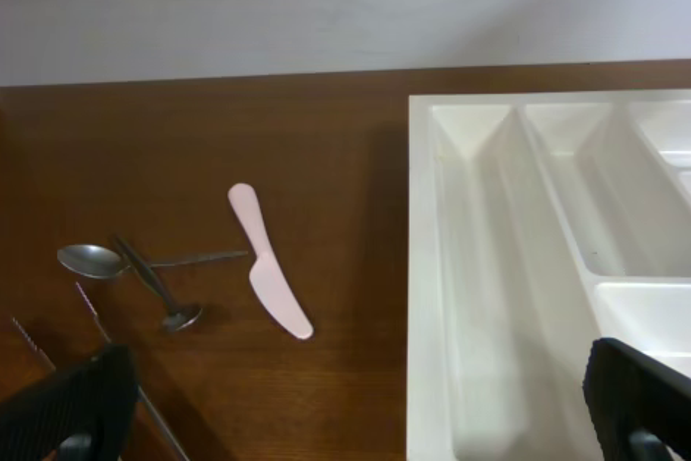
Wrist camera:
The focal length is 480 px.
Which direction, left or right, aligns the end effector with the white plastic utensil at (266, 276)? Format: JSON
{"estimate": "left"}
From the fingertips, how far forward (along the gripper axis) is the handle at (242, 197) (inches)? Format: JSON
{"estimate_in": 11.4}
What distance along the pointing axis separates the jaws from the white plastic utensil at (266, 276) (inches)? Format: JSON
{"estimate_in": 7.9}
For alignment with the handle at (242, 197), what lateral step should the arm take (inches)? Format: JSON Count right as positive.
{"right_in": -4.1}
